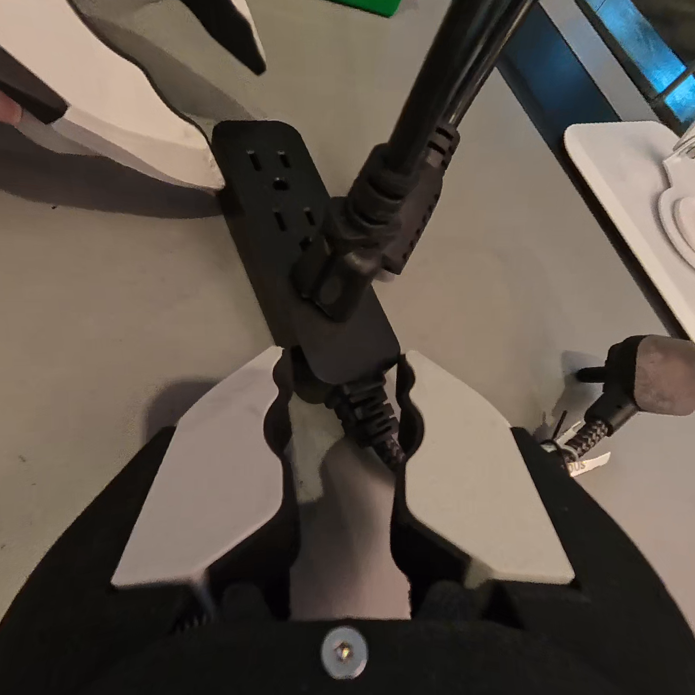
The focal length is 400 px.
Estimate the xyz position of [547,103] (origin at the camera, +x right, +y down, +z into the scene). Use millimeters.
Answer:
(154, -184, 320)

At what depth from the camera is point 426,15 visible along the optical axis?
310 millimetres

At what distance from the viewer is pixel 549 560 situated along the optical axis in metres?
0.062

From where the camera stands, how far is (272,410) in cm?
9.9

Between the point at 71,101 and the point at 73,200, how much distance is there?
5.7cm

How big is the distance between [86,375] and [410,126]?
0.408 feet

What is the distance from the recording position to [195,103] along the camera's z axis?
0.652 feet

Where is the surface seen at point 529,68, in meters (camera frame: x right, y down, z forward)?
(0.144, -0.218, 0.333)

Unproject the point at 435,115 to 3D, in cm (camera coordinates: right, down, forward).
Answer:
(1.9, -4.9, 9.0)

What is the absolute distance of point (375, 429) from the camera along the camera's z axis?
0.455 feet

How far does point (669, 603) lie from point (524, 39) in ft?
1.399

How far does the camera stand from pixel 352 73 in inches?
9.87

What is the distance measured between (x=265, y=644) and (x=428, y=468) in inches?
1.75

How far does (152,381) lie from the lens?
0.458ft

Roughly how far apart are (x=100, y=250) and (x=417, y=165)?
12.2 cm

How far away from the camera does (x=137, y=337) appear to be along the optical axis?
14.4cm

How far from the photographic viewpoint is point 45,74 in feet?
0.349
